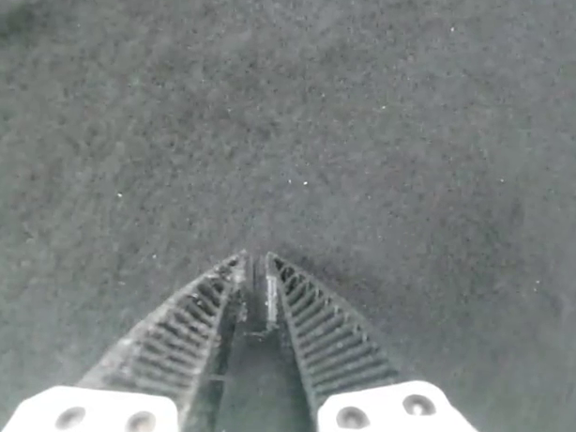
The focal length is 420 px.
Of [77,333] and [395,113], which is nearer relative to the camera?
[77,333]

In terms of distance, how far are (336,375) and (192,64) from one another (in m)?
0.104

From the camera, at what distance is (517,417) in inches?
6.09

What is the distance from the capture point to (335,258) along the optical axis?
144 millimetres

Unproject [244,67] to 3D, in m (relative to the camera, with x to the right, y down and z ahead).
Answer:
(-0.015, -0.050, 0.142)

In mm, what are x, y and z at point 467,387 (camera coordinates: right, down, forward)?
(63, 60, 151)

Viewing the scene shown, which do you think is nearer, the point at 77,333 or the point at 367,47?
the point at 77,333

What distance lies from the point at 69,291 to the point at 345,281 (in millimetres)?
85

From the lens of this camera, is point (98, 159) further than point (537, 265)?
No

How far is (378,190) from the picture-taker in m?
0.149

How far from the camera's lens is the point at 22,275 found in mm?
123

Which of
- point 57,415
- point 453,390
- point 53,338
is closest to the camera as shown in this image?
point 57,415

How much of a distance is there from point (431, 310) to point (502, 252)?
36 mm

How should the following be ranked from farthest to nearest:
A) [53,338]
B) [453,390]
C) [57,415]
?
[453,390] > [53,338] > [57,415]

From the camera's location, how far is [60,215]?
0.126 metres

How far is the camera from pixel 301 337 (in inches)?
3.83

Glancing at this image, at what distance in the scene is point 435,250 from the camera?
0.501 ft

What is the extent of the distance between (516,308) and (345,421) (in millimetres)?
111

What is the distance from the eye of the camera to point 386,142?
0.152m

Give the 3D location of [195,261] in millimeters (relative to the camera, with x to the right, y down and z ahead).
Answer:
(-29, 14, 134)

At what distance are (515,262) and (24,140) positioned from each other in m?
0.170

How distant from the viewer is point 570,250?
0.545ft

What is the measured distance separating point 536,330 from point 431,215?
5.9 centimetres
